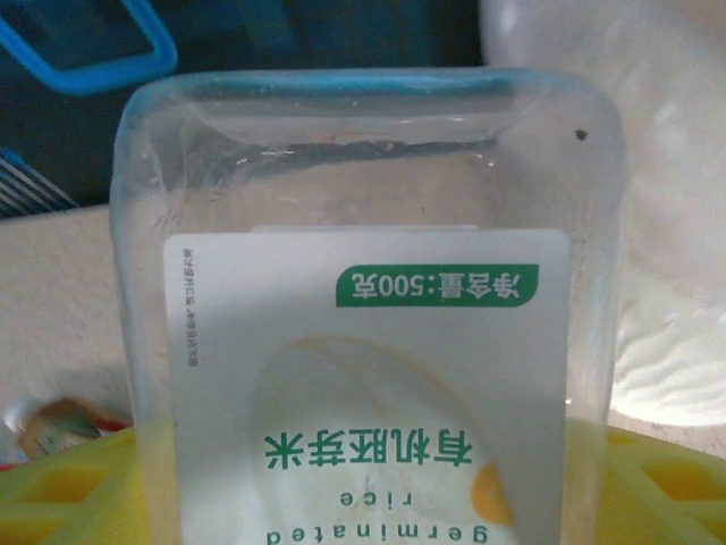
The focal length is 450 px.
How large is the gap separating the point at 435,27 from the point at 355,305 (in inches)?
13.61

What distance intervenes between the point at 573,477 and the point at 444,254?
3.8 cm

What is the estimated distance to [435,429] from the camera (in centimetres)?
6.6

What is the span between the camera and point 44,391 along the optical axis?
43.8cm

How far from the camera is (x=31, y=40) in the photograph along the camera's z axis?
0.347 m

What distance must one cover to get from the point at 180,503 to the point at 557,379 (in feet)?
0.188

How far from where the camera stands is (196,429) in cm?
6.8

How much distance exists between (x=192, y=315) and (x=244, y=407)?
1.6 centimetres

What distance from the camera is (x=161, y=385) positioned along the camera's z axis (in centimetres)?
7.1

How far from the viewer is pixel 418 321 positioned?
6.5 centimetres

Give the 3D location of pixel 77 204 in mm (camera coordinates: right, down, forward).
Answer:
(-351, -88, 538)

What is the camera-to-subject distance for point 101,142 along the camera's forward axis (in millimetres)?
446

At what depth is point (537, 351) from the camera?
6.5 cm

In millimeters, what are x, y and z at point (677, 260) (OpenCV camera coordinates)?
(200, -11, 281)

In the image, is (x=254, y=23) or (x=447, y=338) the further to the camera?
(x=254, y=23)

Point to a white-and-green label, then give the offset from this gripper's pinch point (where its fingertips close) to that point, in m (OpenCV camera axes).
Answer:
(363, 341), offset (-0.002, -0.025, -0.026)

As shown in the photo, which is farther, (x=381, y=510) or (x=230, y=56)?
(x=230, y=56)

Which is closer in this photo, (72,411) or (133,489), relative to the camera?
(133,489)
